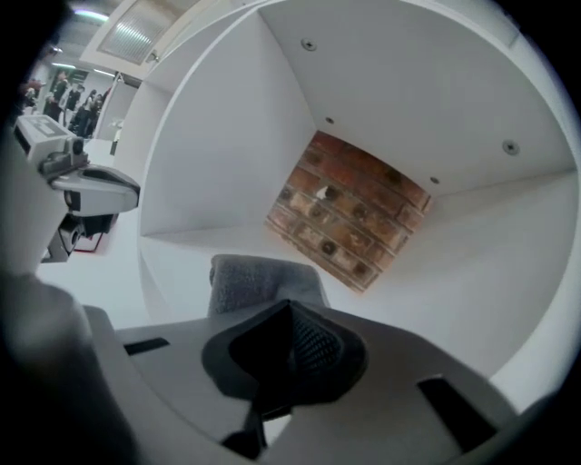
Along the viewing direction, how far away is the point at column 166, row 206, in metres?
Close to 0.103 metres.
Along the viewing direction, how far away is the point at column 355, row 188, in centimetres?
Roughly 29.9 centimetres from the viewpoint.
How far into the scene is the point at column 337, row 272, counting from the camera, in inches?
Around 13.5 inches.
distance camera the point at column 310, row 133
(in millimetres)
Looks like 221 millimetres.
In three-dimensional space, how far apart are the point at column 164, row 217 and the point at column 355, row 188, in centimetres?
Close to 34.8 centimetres.
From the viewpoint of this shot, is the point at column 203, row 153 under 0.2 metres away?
Yes.
